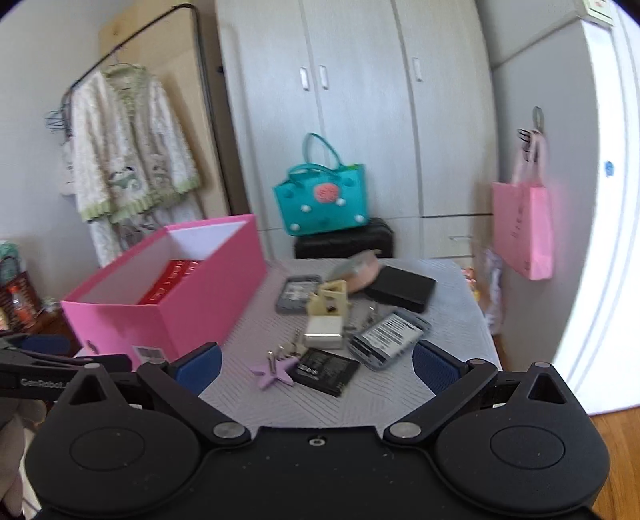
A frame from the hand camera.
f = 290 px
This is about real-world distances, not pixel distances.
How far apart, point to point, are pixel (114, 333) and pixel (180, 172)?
Approximately 1.047 m.
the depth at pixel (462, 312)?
Approximately 0.358 m.
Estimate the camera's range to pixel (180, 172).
Approximately 1.130 m.
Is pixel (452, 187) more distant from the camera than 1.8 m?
No.
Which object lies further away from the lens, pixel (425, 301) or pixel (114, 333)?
Pixel (425, 301).
